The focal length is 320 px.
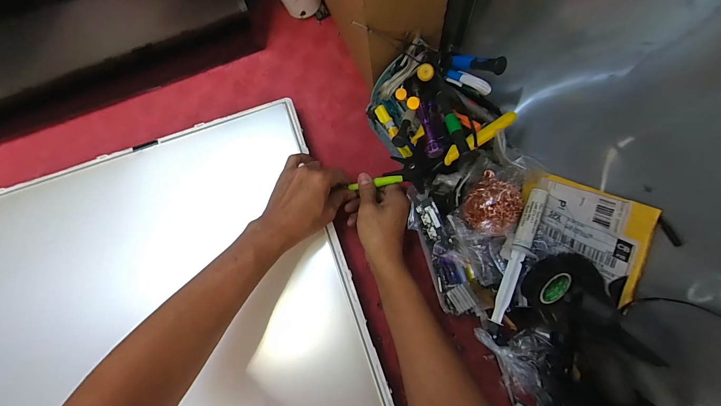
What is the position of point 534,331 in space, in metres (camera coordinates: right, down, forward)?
(0.210, 0.156, 0.385)

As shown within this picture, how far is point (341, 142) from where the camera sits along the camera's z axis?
1.595 feet

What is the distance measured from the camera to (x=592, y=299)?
12.70 inches

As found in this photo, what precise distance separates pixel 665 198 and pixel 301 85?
0.480 m

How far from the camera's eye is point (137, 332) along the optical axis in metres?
0.277

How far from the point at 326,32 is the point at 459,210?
1.227ft

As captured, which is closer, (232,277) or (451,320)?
(232,277)

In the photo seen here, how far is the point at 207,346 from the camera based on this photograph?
11.85 inches

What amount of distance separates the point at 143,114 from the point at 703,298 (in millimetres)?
705

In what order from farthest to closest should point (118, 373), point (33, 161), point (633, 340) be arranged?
1. point (33, 161)
2. point (633, 340)
3. point (118, 373)

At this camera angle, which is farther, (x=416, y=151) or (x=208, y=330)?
(x=416, y=151)

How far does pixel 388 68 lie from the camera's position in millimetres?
395

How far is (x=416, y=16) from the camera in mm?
347

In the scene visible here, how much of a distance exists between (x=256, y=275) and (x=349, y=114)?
0.921 feet

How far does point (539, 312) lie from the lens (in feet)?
1.287

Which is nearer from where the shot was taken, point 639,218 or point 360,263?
point 639,218

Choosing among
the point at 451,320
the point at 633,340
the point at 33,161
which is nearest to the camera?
the point at 633,340

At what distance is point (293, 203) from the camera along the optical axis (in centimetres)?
36.6

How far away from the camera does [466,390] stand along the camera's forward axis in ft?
1.129

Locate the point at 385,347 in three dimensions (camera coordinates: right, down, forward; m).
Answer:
(0.032, 0.186, 0.412)

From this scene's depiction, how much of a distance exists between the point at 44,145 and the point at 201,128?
27.2cm

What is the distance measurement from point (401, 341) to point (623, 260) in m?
0.232

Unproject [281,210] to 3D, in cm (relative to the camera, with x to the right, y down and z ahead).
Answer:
(-9.2, 0.9, 36.8)
